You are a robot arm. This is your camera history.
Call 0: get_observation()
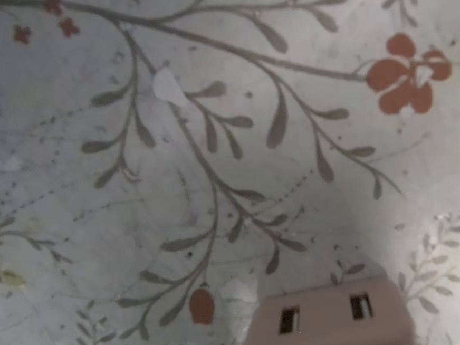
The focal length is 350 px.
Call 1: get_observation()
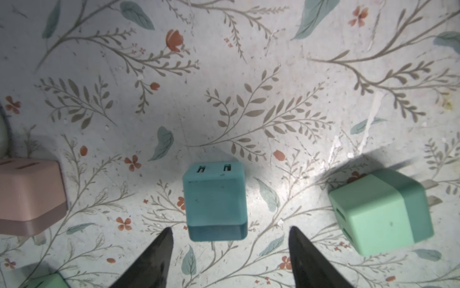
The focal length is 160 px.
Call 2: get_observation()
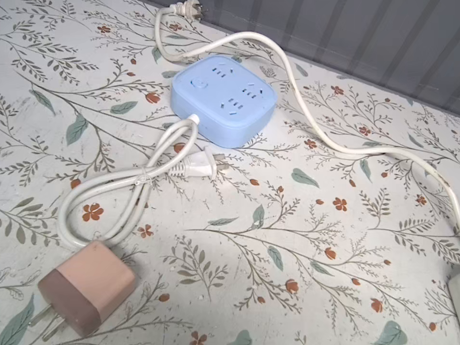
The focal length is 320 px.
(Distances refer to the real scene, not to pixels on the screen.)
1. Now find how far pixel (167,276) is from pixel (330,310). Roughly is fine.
About 0.14 meters
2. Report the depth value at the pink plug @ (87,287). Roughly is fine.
About 0.20 meters
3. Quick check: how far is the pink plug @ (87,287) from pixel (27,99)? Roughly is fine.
About 0.21 meters
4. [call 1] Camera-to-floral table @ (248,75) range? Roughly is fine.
About 0.11 meters
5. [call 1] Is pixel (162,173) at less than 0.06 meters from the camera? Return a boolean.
False
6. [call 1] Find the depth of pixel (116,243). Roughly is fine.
About 0.14 meters
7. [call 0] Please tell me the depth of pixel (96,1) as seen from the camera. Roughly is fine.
About 0.09 meters
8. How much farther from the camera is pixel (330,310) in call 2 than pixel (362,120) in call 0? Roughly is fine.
0.17 meters
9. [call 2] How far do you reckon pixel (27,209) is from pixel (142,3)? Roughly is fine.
About 0.34 meters
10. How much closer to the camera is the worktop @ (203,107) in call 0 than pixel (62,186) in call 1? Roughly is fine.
0.04 meters
